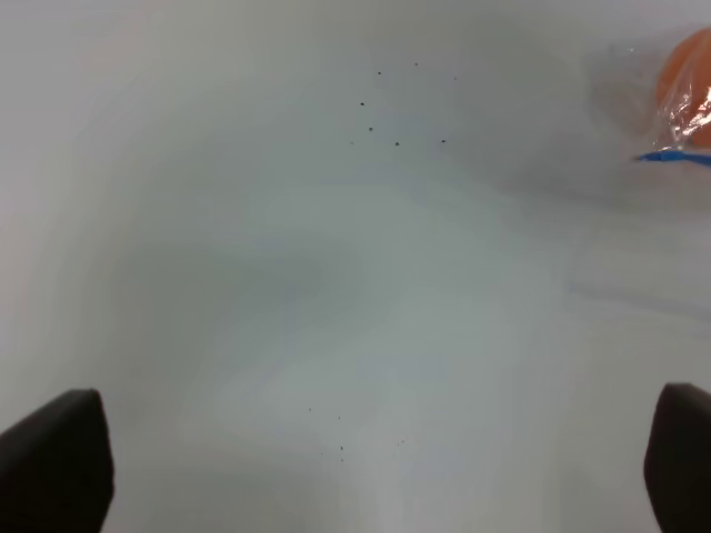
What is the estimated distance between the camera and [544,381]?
392mm

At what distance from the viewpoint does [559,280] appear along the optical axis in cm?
43.3

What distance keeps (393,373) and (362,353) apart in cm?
2.3

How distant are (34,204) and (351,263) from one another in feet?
0.743

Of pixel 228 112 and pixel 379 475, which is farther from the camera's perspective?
pixel 228 112

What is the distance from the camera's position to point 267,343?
0.416 metres

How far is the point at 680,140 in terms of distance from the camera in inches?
19.49

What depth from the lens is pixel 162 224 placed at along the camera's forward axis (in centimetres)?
46.7

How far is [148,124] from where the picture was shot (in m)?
0.506

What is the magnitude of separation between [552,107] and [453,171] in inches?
3.87

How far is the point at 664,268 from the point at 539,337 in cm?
9.9

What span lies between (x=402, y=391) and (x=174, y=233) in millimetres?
192

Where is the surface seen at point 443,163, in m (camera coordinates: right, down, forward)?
(0.065, -0.072, 0.490)

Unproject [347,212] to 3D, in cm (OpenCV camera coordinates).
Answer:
(-0.5, -3.5, 47.0)

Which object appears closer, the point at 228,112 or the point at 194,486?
the point at 194,486

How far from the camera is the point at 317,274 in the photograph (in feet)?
1.457

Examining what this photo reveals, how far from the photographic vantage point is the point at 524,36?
0.549m

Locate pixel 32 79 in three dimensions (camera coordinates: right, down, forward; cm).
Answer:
(-24.9, -14.2, 52.8)

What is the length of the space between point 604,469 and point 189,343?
24.8 cm

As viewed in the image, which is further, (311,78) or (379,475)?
(311,78)

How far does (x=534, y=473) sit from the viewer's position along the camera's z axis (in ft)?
1.183
